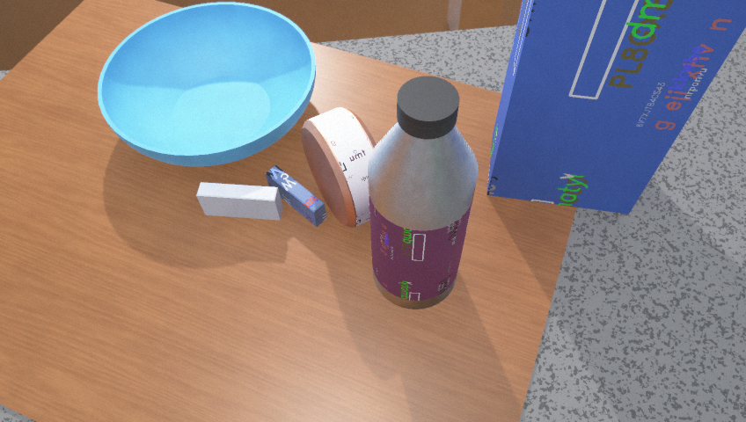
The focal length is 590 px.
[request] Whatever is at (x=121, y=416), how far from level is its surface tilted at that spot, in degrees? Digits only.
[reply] 0
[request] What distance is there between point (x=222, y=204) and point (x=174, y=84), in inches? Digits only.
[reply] 6
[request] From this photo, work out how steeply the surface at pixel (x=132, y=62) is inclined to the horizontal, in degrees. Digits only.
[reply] 63
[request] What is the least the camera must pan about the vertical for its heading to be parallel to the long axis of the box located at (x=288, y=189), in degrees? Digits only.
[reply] 45
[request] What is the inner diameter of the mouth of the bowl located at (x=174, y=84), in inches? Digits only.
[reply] 7
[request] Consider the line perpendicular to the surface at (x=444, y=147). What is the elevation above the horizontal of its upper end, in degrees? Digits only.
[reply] 27
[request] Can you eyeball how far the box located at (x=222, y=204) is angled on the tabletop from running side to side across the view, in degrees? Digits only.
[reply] 6
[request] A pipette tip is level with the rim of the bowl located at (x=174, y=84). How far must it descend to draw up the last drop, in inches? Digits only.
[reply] 2
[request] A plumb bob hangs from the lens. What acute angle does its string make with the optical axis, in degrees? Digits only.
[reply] 33
